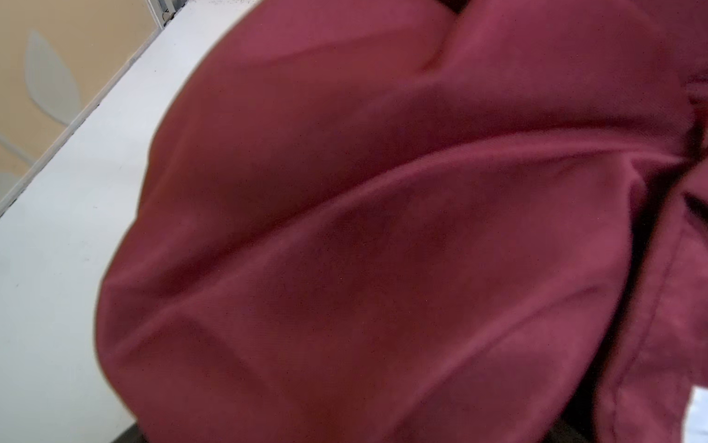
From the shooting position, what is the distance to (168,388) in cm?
6.8

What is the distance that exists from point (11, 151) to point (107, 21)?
0.16m

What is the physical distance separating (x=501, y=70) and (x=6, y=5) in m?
0.37

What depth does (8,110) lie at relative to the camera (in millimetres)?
248

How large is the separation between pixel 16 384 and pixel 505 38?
0.745 ft

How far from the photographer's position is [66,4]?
0.931 feet

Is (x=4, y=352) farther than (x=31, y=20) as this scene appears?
No

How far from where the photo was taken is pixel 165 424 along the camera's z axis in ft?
0.22

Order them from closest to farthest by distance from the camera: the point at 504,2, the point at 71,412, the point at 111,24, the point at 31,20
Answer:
1. the point at 504,2
2. the point at 71,412
3. the point at 31,20
4. the point at 111,24

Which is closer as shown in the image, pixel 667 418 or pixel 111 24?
pixel 667 418

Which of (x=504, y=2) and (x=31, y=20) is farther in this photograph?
(x=31, y=20)

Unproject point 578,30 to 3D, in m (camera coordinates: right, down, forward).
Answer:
(0.048, -0.038, 0.068)

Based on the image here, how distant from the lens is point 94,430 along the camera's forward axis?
13.2 cm

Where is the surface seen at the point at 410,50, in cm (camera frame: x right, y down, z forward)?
(1.2, -3.3, 6.5)

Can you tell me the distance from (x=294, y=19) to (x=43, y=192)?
0.770 ft

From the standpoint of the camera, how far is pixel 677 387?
0.08 metres

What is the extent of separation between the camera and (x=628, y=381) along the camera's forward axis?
77 millimetres

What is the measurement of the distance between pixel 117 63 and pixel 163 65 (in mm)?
108

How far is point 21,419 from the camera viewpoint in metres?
0.13

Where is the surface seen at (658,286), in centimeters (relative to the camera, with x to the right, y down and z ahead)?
(7.7, 1.5, 7.9)

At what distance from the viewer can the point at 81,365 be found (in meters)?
0.15

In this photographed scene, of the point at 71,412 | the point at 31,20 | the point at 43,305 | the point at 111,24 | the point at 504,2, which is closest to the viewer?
the point at 504,2

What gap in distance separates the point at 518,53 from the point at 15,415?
225mm
